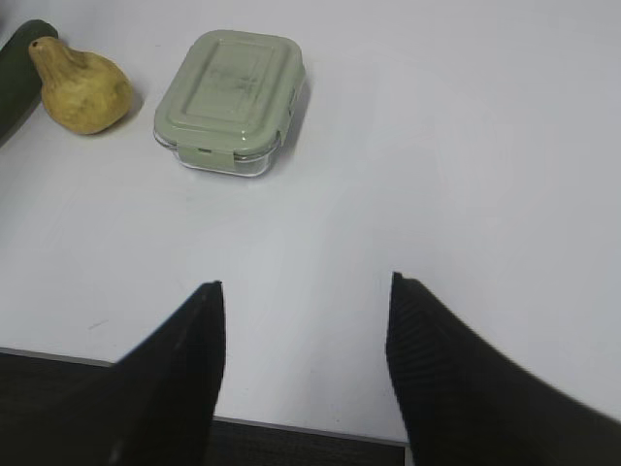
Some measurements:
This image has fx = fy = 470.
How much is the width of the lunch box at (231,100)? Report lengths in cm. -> 10.6
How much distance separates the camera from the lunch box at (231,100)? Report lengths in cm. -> 38.7
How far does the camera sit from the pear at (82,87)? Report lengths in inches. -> 15.9
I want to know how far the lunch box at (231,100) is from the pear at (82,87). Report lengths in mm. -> 130
